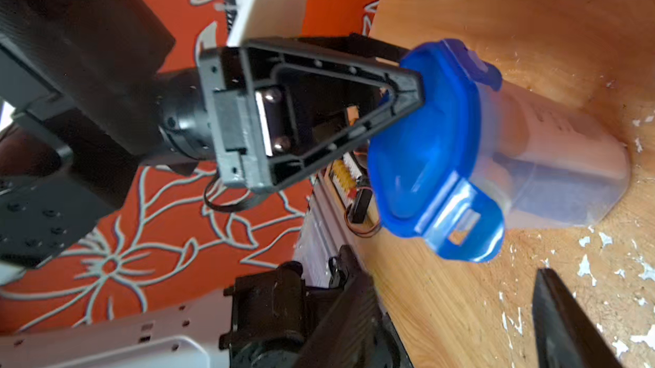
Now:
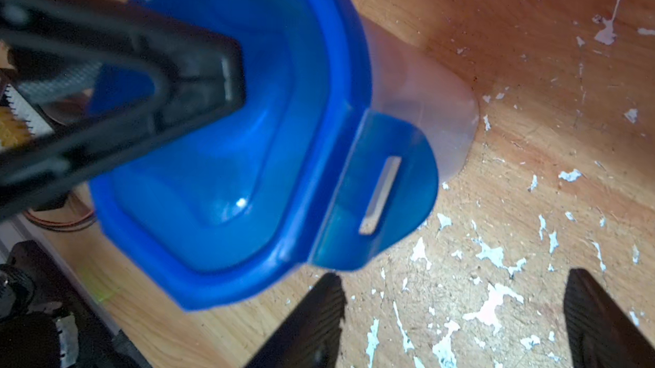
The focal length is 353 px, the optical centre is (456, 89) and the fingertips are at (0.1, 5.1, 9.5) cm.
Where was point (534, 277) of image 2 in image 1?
out of view
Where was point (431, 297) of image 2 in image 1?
[598, 313]
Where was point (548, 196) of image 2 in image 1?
out of view
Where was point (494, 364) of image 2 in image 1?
out of view
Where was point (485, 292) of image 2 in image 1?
[651, 314]
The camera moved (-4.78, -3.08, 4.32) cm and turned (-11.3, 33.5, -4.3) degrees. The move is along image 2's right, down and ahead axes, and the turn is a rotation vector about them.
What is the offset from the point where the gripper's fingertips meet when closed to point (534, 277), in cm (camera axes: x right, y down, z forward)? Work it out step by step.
In image 1: out of view, so can't triangulate
Depth ≈ 19.5 cm
Right of the camera ≈ 4.3 cm
Down from the camera ≈ 9.7 cm
From the fingertips = (right, down, depth) - fingertips = (4.3, 9.7, 19.5) - (0.1, 5.1, 9.5) = (4.2, 4.6, 10.0) cm
Between the fingers? no
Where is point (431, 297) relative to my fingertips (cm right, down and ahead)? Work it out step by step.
In image 1: (598, 313)
Lens distortion: small
Corrected for the turn = (598, 313) rotated by (11.3, -33.5, 4.3) degrees = (368, 219)
Shift in y = 219 - 297 = -78 px
Pixels from centre = 219 - 89 = 130 px
Depth = (focal length · move down - pixels from centre · move ahead) / shift = (353 · (-3.08) - 130 · 4.32) / (-78) = (-1087.24 - 561.6) / (-78) = -1648.84 / (-78) = 21.1 cm
Right of the camera ≈ -1.5 cm
Down from the camera ≈ 11.5 cm
From the fingertips = (right, down, depth) - fingertips = (-1.5, 11.5, 21.1) - (0.1, 5.1, 9.5) = (-1.6, 6.4, 11.6) cm
Between the fingers? no
